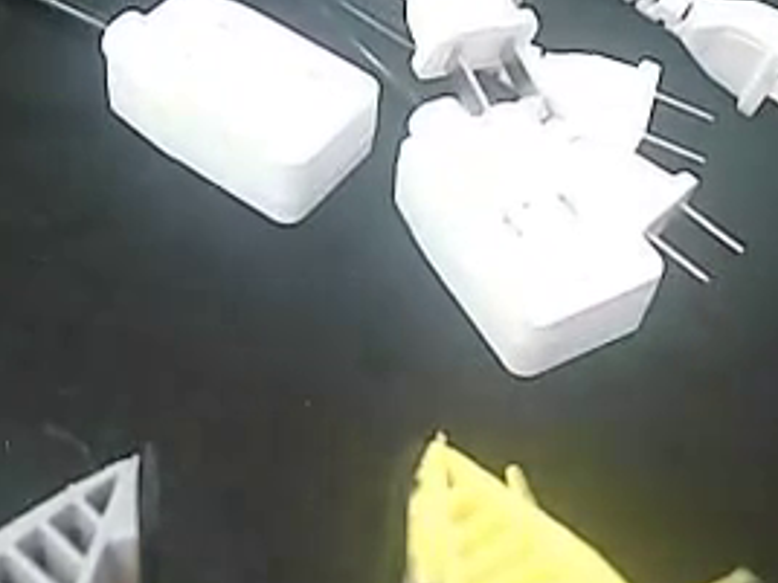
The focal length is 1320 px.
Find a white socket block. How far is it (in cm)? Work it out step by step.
Pixel: (213, 82)
Endpoints: (113, 22), (355, 167)
Size in pixels = sqrt((355 - 113)**2 + (167 - 22)**2) = 282 px
Physical size ~ 5.6 cm
Distance from the camera = focal length * physical size / size in pixels = 1320 * 5.6 / 282 = 26.2 cm
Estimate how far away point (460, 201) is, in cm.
24.4
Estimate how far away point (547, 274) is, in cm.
23.4
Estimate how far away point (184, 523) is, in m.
0.221
